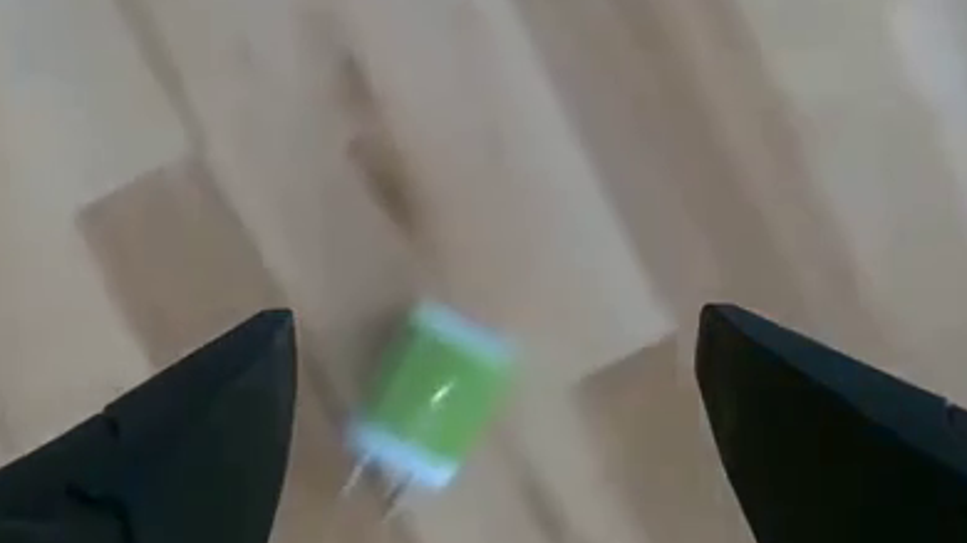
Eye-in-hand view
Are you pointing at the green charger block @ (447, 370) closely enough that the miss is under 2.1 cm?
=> no
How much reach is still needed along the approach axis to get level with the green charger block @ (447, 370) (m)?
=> About 0.069 m, forward only.
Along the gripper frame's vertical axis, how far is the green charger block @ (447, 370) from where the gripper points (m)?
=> Shift 0.049 m down.
